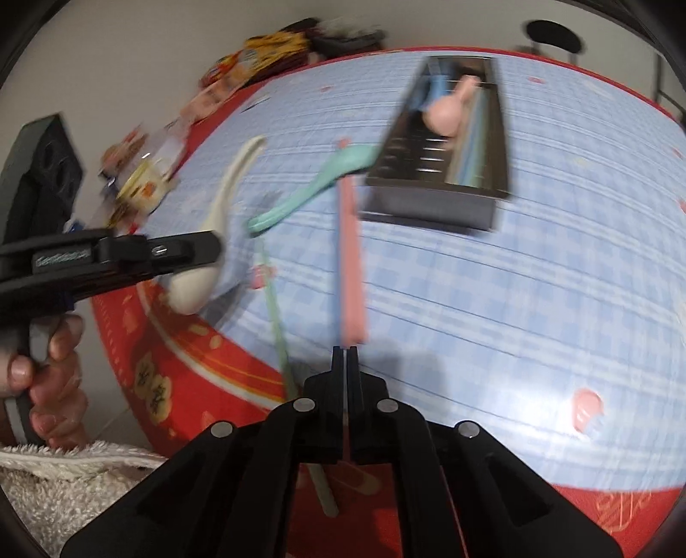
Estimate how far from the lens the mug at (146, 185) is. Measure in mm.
373 mm
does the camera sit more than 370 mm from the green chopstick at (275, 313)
no
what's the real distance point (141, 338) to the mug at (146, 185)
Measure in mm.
306 mm
